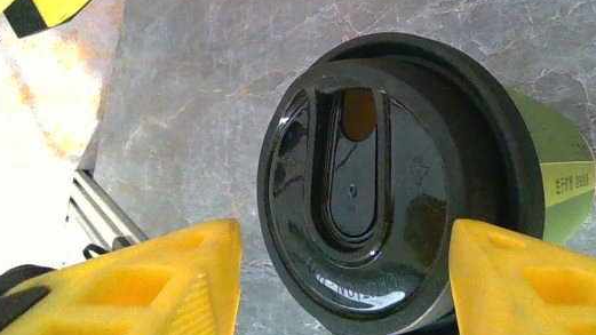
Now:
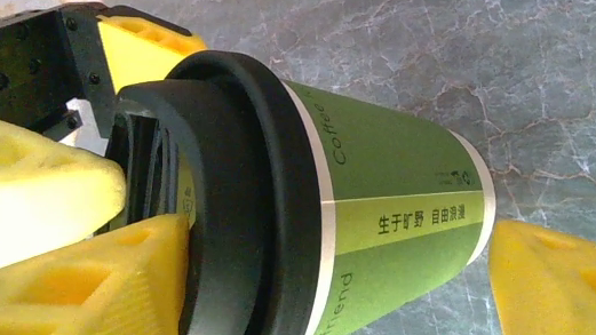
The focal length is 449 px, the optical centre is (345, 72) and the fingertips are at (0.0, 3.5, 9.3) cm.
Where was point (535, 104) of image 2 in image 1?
out of view
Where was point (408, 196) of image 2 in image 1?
[564, 163]
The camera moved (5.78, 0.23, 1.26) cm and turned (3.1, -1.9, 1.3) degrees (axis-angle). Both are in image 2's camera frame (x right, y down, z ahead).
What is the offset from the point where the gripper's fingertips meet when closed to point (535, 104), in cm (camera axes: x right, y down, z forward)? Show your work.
Match in image 1: out of view, so can't triangulate
Depth by eye: about 16.5 cm
Right of the camera = (x - centre x) * depth / focal length = (535 - 345) * 16.5 / 449 = 7.0 cm
Down from the camera = (y - centre y) * depth / focal length = (104 - 72) * 16.5 / 449 = 1.2 cm
Offset = (right, down, depth) - fingertips = (7.0, 1.2, 16.5) - (0.0, 3.5, 9.3) = (7.0, -2.3, 7.2) cm
If I closed now, would that point be between the fingertips? no
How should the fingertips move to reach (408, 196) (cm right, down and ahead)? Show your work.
Match in image 1: (564, 163)
Lens distortion: small
Without the rotation = (564, 163) rotated by (-3.1, 1.9, -1.3) degrees = (588, 185)
Parallax in x = 588 - 408 = 180 px
Pixels from centre = 588 - 345 = 243 px
Depth = (focal length * move right - pixels from centre * move ahead) / parallax = (449 * 5.78 - 243 * 1.26) / 180 = (2595.22 - 306.18) / 180 = 2289.04 / 180 = 12.7 cm
Right of the camera = (x - centre x) * depth / focal length = (408 - 345) * 12.7 / 449 = 1.8 cm
Down from the camera = (y - centre y) * depth / focal length = (196 - 72) * 12.7 / 449 = 3.5 cm
Offset = (right, down, depth) - fingertips = (1.8, 3.5, 12.7) - (0.0, 3.5, 9.3) = (1.8, 0.0, 3.4) cm
If I closed now, would that point be between the fingertips? no
